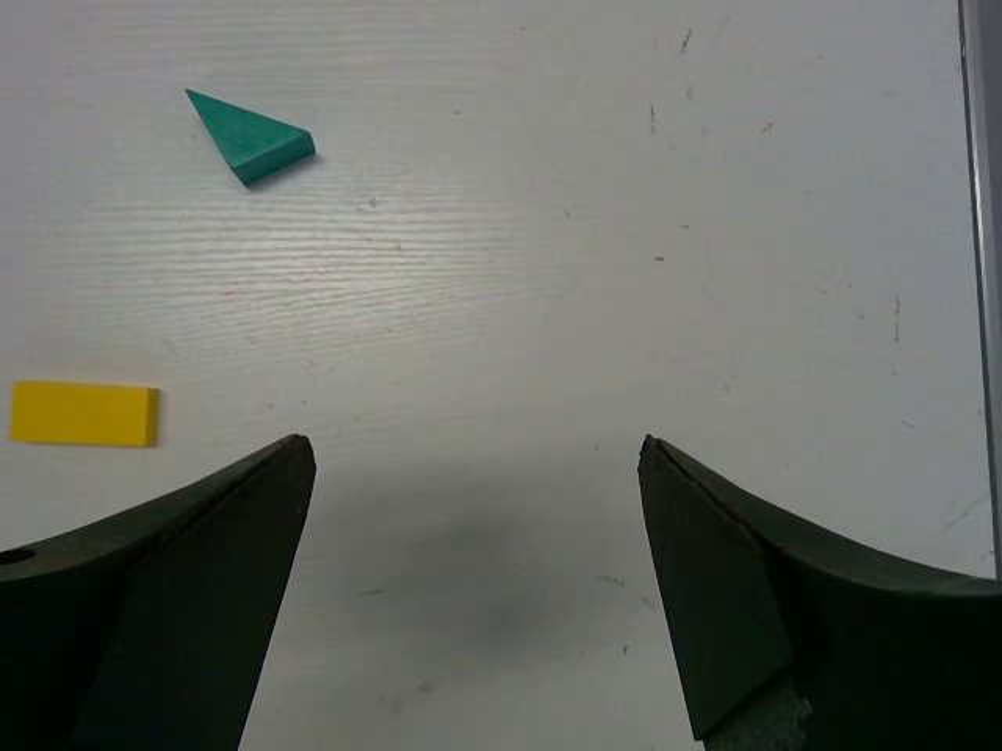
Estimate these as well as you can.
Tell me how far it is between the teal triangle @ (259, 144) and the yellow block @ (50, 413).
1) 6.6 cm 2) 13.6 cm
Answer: 2
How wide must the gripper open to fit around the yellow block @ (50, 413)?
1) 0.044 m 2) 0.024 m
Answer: 2
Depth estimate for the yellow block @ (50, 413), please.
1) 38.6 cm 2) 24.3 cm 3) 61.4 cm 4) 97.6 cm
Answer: 2
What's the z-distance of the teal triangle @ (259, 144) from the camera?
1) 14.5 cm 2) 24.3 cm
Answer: 2
